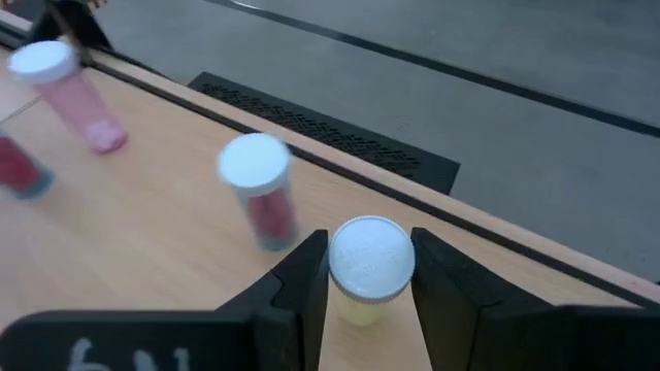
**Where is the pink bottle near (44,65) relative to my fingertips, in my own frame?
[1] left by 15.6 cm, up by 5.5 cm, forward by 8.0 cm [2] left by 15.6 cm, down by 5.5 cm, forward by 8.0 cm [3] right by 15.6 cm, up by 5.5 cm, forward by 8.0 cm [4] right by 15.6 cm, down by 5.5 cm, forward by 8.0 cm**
[1] left by 15.6 cm, up by 5.5 cm, forward by 8.0 cm

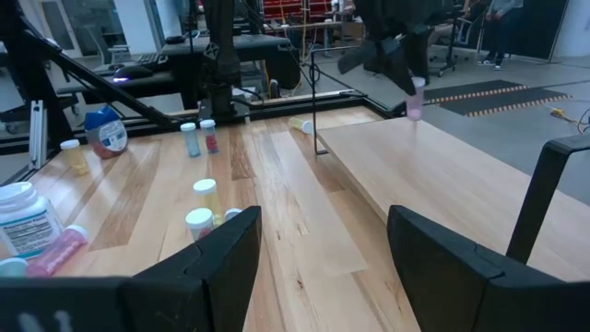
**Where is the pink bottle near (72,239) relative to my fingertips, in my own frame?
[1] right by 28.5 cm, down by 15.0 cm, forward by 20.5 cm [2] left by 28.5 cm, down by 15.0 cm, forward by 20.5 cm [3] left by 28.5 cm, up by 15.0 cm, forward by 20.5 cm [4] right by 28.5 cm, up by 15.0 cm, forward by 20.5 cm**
[2] left by 28.5 cm, down by 15.0 cm, forward by 20.5 cm

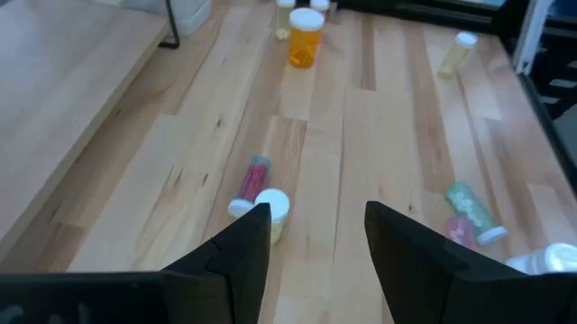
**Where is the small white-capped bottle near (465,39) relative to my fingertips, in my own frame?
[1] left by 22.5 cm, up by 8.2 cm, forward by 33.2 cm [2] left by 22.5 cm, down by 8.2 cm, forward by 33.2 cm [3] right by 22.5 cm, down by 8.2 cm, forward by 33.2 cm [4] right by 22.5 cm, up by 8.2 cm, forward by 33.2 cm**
[4] right by 22.5 cm, up by 8.2 cm, forward by 33.2 cm

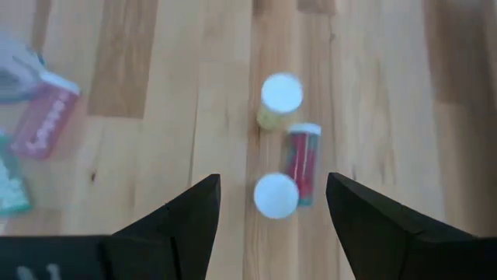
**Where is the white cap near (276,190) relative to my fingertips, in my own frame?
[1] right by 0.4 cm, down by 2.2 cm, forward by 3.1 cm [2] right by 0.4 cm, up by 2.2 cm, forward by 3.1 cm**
[1] right by 0.4 cm, down by 2.2 cm, forward by 3.1 cm

